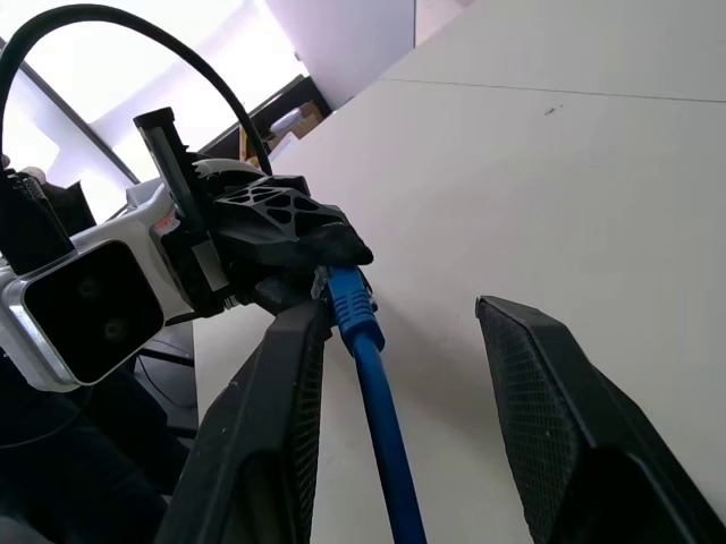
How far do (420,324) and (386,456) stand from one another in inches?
7.23

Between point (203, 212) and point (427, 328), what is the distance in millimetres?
145

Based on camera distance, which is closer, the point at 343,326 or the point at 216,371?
the point at 343,326

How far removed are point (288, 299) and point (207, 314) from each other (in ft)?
0.149

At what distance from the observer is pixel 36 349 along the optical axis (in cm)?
14.0

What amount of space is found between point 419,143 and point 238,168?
0.923 feet

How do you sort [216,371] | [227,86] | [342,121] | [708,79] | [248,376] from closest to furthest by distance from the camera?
[248,376] → [227,86] → [708,79] → [216,371] → [342,121]

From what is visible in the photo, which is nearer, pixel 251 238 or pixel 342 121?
pixel 251 238

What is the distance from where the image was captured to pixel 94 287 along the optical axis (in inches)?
5.86

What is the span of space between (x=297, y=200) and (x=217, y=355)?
0.873 ft

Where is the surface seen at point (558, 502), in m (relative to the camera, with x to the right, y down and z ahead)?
(0.029, 0.033, 0.063)

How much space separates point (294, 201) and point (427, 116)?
15.51 inches

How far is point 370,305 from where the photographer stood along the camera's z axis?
10.8 centimetres

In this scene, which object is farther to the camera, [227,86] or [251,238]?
[227,86]

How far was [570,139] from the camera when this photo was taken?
0.312 meters

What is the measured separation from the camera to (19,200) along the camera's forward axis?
0.141 meters

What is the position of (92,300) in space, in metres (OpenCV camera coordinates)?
(-0.089, 0.009, 0.149)

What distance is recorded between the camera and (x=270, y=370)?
0.226 feet

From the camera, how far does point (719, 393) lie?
15.9cm

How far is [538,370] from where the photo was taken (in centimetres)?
6.9

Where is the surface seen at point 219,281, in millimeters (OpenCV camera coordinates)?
(-55, 3, 177)

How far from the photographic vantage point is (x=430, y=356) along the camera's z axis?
242mm

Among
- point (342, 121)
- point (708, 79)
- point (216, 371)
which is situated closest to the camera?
point (708, 79)
